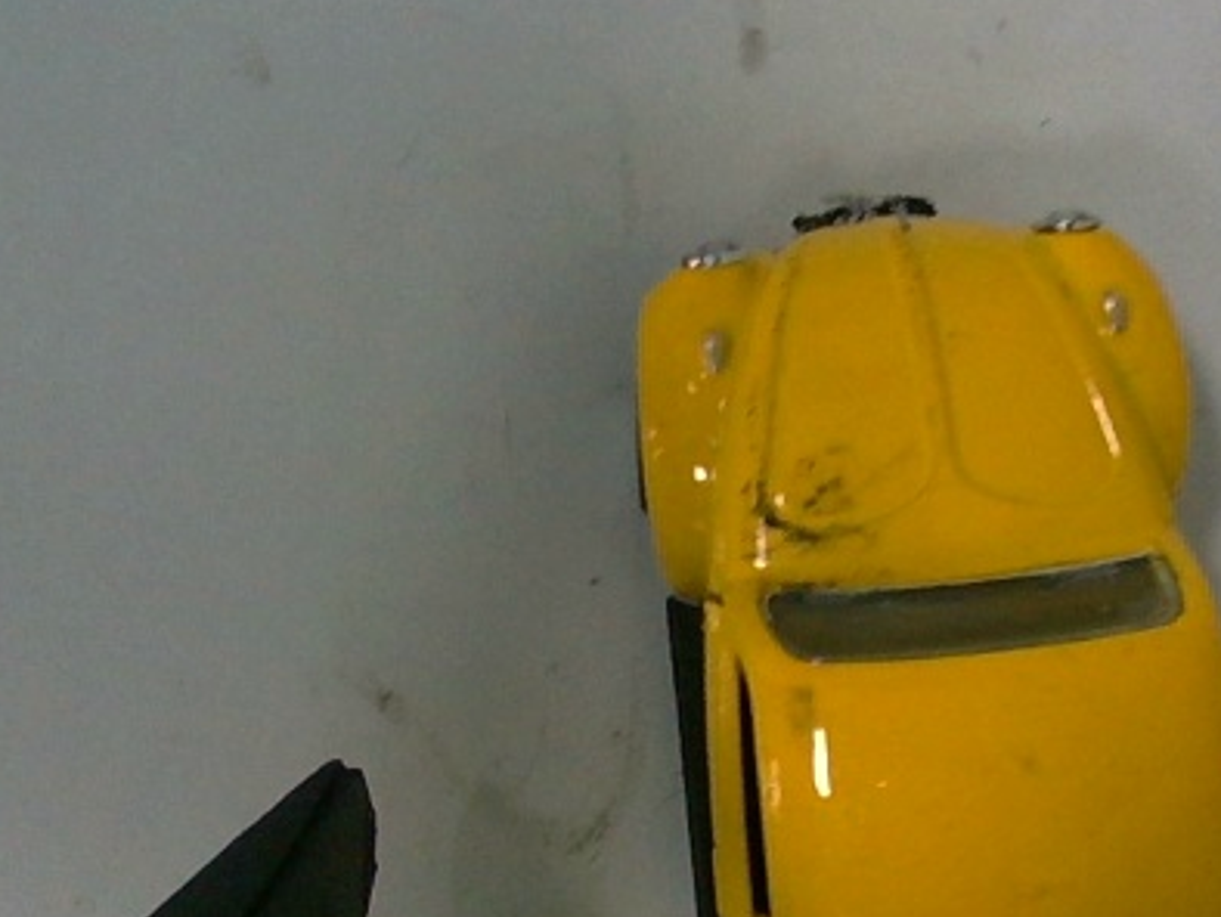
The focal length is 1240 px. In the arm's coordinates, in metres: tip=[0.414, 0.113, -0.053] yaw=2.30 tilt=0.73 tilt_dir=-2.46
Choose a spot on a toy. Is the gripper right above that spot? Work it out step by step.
Toy: pixel (987, 890)
Where the gripper would land: (813, 771)
Offset right in the image ≈ 0.010 m
Offset up in the image ≈ -0.008 m
Image right, in the arm's axes = (cos(yaw), sin(yaw)) = (cos(2.30), sin(2.30)) = (-0.666, 0.746)
Image up, in the arm's axes = (-sin(yaw), cos(yaw)) = (-0.746, -0.666)
Move = offset right · image right + offset up · image up = 0.010 · (-0.666, 0.746) + (-0.008) · (-0.746, -0.666) = (-0.001, 0.013) m
New position = tip + move = (0.414, 0.113) + (-0.001, 0.013) = (0.413, 0.126) m
Length of the move = √((-0.001)² + 0.013²) = 0.013 m
Lined up (within 0.02 m)? 0.013 < 0.02, so yes
